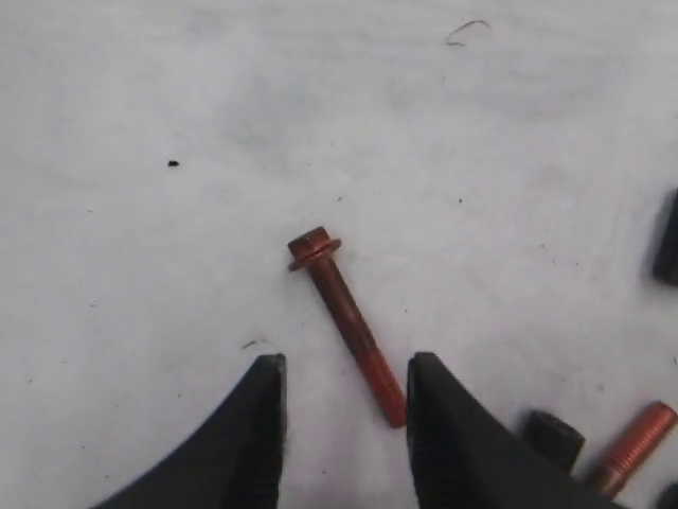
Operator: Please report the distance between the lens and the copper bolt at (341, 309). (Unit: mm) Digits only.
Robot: 186
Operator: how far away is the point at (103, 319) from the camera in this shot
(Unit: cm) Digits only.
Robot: 19.9
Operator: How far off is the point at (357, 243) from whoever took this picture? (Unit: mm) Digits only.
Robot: 194
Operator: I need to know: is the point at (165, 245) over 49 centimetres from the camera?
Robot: no
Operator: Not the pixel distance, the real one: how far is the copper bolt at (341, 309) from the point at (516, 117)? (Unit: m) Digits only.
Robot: 0.094
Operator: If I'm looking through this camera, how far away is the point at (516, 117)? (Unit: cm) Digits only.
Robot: 19.0
